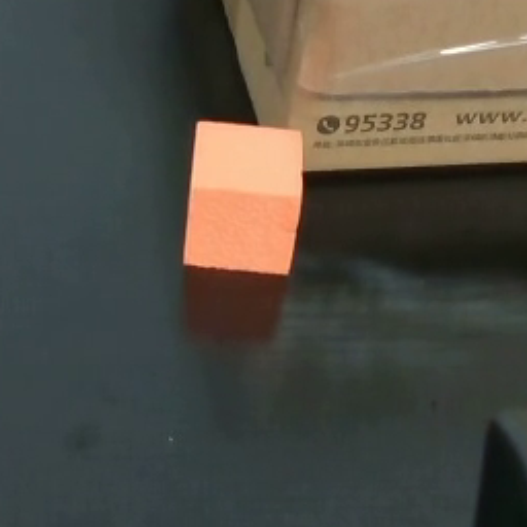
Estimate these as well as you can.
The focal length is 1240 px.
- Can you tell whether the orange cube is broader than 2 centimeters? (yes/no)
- Yes.
